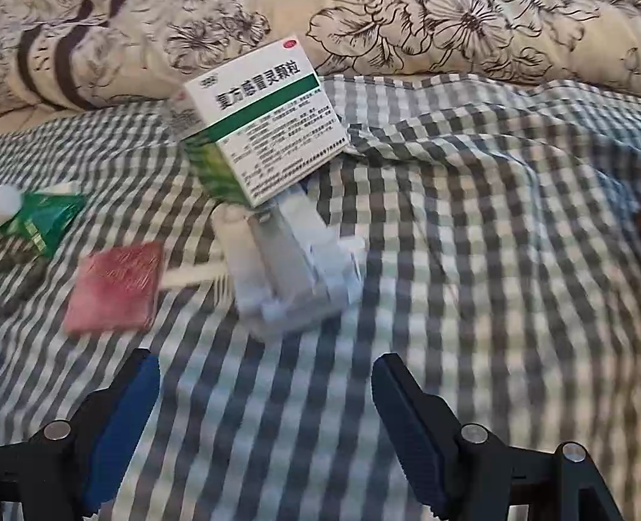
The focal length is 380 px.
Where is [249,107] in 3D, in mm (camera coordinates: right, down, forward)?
(-36, -82, 186)

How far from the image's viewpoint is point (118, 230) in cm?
26.2

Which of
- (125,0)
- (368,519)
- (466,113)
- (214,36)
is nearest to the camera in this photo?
(368,519)

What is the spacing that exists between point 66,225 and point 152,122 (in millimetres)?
144

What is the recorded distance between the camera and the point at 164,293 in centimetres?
22.4

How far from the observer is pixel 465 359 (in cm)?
18.0

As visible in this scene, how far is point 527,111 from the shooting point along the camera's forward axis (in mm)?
244

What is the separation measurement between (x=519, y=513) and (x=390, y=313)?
12.8 centimetres

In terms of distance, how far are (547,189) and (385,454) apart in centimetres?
19.7

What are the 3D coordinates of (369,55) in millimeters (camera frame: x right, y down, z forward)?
(52, -193, 318)

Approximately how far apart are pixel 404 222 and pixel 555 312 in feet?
0.356

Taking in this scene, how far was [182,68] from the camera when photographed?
33.6 centimetres

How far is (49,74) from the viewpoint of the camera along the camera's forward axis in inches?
14.04

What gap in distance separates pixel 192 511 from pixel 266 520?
0.120 feet

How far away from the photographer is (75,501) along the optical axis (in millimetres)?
49

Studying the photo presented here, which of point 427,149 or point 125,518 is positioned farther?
point 427,149

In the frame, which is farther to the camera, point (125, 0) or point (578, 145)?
point (125, 0)

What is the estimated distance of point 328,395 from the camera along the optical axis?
0.177m

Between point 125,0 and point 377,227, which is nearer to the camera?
point 377,227

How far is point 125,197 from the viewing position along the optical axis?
0.281 metres

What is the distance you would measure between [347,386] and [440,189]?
0.139 m

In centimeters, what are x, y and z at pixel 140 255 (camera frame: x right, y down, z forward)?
(-12.3, -0.3, 23.8)

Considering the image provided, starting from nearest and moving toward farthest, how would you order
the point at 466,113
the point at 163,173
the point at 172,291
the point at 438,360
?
the point at 438,360, the point at 172,291, the point at 466,113, the point at 163,173
